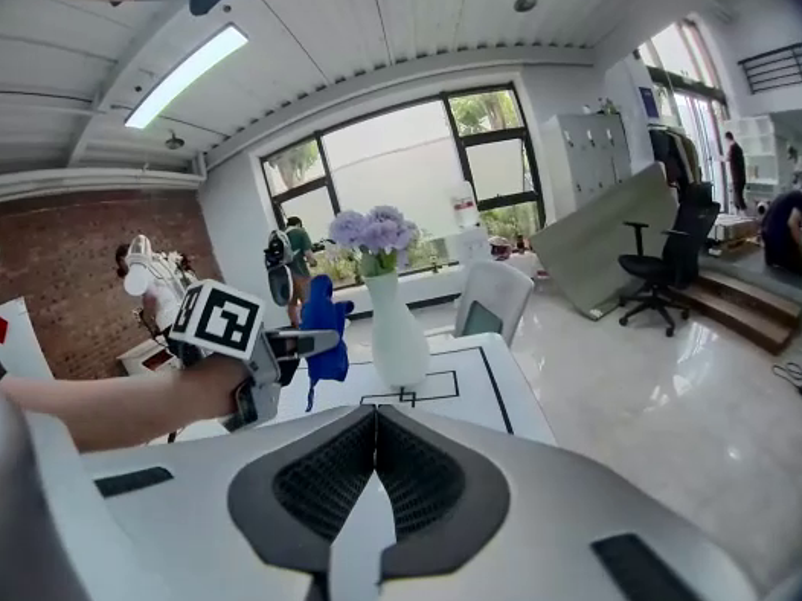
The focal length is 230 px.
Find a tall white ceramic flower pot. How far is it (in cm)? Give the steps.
Pixel: (400, 345)
Endpoints: (373, 333), (420, 328)
Size in pixels = √((420 - 373)² + (333 - 328)²) = 47 px
Physical size ≈ 7.8 cm
Distance from the camera = focal length · physical size / size in pixels = 230 · 7.8 / 47 = 38.2 cm
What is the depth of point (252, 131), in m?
2.37
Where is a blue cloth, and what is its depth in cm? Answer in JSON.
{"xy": [320, 316], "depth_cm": 32.6}
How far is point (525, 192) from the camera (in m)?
2.52
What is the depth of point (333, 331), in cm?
31.0
